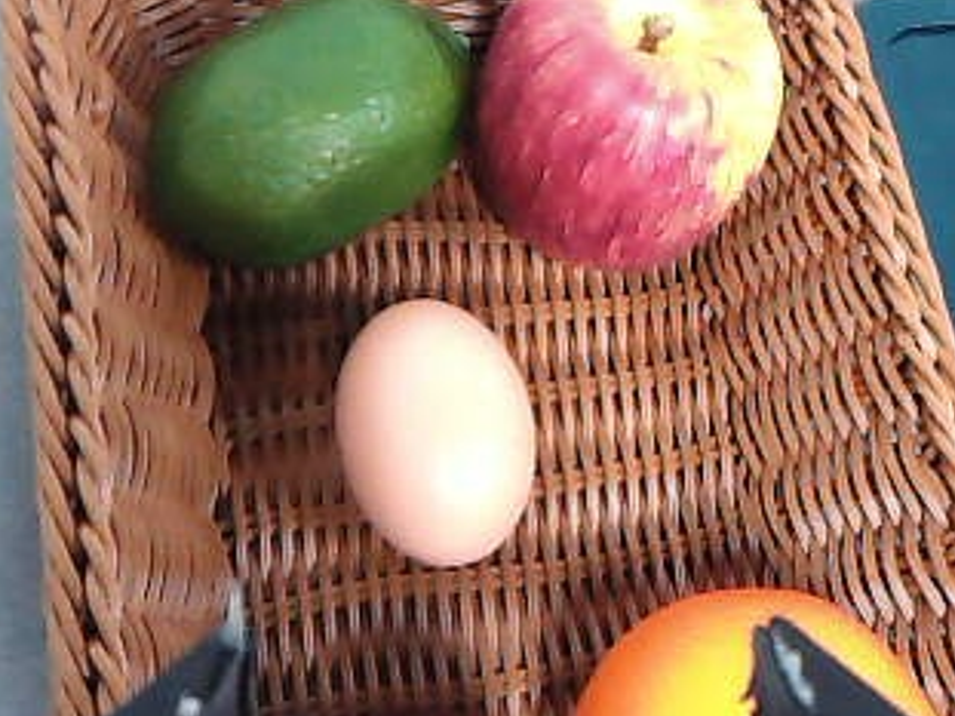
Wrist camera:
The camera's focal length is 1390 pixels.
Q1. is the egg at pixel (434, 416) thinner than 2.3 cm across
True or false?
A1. false

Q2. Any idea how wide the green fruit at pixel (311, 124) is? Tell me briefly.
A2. The green fruit at pixel (311, 124) is roughly 5.0 cm across.

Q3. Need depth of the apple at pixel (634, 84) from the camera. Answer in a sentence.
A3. Relative to the camera, the apple at pixel (634, 84) sits at a depth of 30.2 cm.

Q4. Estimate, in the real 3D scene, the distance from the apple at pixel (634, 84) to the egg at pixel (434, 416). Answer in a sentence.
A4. The Euclidean distance from the apple at pixel (634, 84) to the egg at pixel (434, 416) measures 8.4 cm.

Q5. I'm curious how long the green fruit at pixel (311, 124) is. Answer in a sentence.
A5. The true length of the green fruit at pixel (311, 124), not its pixel size, is 8.2 cm.

